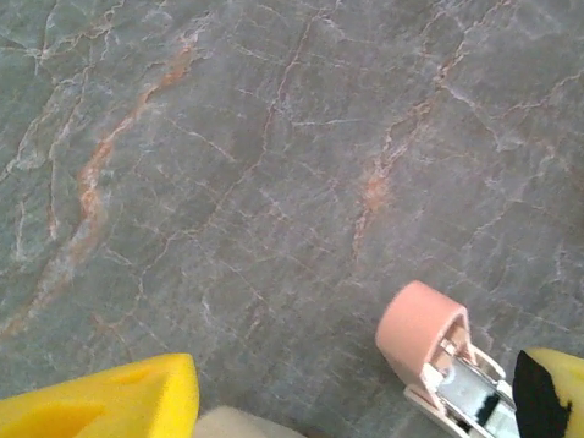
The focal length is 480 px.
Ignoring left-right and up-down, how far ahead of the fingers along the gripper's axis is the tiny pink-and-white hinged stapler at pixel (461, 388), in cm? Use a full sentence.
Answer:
The forward distance from the fingertips along the approach axis to the tiny pink-and-white hinged stapler at pixel (461, 388) is 5.1cm.
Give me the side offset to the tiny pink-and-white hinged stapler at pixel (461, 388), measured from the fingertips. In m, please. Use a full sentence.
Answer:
Compared with the fingertips, the tiny pink-and-white hinged stapler at pixel (461, 388) sits off to the side by 0.037m to the right.
